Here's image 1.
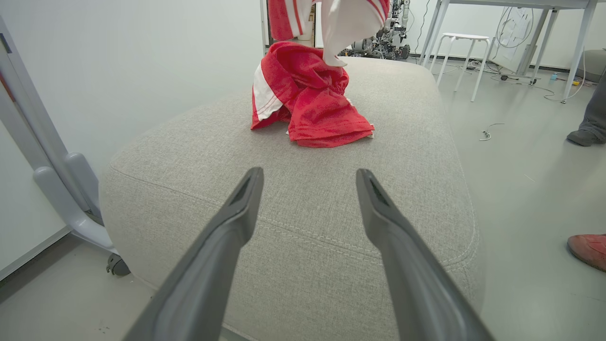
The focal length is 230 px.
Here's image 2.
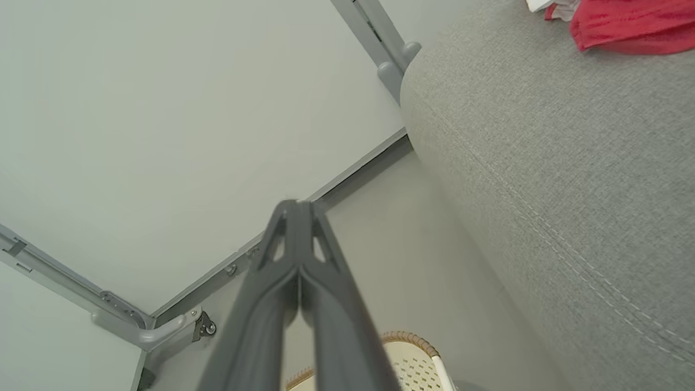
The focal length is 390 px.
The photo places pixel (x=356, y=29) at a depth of 791 millimeters.
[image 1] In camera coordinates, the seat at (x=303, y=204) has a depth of 242 millimeters.
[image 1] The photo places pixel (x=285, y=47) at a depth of 291 millimeters.
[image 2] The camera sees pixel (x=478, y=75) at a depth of 388 millimeters.
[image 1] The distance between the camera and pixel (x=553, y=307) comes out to 468 millimeters.
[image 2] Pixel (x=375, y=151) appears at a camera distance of 944 millimeters.
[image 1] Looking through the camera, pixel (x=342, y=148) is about 305 millimeters away.
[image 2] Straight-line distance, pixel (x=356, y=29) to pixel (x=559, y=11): 507 millimeters.
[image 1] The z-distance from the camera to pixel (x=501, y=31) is 2421 millimeters.
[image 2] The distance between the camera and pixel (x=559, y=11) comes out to 346 millimeters.
